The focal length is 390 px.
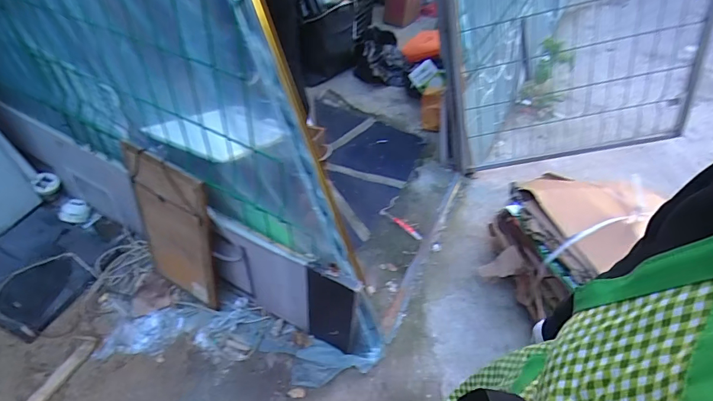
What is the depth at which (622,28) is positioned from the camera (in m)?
1.60

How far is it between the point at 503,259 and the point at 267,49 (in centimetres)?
113.7

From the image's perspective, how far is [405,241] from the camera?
1.77 metres

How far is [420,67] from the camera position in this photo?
2500mm

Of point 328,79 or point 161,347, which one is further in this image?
point 328,79

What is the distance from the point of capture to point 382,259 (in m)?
1.69

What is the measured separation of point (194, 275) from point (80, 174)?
0.72 meters

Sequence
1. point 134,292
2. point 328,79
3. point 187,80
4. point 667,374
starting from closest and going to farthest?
point 667,374, point 187,80, point 134,292, point 328,79

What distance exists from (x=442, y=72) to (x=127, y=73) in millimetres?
1881

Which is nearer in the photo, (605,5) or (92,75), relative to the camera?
(92,75)

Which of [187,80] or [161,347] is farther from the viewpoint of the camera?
[161,347]

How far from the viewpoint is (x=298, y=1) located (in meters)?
2.37

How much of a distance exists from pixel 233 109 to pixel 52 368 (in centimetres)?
115.3

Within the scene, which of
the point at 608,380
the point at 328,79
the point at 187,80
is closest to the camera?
the point at 608,380

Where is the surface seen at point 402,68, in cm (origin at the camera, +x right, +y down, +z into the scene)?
(31.6, -92.0, 275.4)

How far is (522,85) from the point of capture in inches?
100.35

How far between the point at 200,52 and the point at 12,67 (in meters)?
0.97

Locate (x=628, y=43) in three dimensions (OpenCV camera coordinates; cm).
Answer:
(111.3, -64.3, 163.7)

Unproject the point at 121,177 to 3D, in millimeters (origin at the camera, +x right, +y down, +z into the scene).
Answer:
(-855, -85, 1421)

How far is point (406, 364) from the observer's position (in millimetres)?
1369

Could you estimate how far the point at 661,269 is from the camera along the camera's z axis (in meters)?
0.22

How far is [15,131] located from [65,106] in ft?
2.08

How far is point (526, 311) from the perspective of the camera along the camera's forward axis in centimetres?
145.2
